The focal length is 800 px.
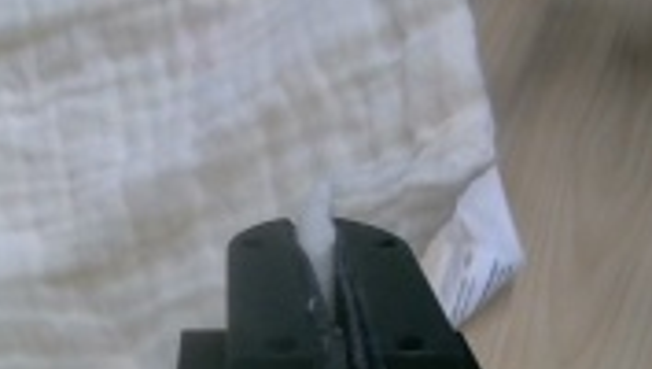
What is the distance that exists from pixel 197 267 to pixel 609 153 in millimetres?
196

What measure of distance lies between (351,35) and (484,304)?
108 mm

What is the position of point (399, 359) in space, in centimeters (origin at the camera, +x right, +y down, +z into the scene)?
(0.7, 1.7, 7.7)

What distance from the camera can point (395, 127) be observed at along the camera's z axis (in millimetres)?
144

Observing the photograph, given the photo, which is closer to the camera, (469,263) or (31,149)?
(31,149)

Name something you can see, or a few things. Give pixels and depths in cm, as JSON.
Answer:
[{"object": "white care tag", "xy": [477, 241], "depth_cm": 23.0}]

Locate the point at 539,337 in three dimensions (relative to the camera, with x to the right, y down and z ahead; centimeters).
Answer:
(6.0, 4.4, 23.2)

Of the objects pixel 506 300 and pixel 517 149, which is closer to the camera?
pixel 506 300

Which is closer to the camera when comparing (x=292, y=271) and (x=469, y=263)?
(x=292, y=271)

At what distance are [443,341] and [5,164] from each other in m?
0.122

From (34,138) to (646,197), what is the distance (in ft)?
0.702

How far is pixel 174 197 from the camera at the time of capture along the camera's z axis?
15.8 centimetres

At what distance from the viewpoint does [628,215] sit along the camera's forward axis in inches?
11.11

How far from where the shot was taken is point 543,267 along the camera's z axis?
251 mm

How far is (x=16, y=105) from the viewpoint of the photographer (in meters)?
0.172

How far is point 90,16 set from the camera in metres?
0.176

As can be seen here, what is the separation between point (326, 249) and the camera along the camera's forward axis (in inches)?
4.18

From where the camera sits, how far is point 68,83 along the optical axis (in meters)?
0.173
